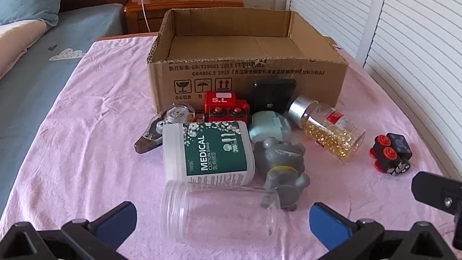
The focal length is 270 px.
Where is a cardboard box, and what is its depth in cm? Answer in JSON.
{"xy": [203, 51], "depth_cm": 45.1}
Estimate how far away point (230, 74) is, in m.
0.30
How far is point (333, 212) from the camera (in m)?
0.12
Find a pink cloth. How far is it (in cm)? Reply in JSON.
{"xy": [81, 166], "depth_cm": 27.1}
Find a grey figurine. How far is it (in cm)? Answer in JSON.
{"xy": [279, 160], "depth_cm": 24.5}
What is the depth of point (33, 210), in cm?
22.1
